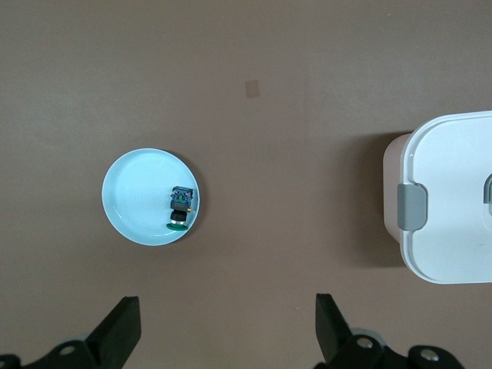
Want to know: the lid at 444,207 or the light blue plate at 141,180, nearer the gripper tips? lid
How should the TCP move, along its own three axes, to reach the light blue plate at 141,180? 7.6 inches to the left, 1.6 inches up, 15.9 inches forward
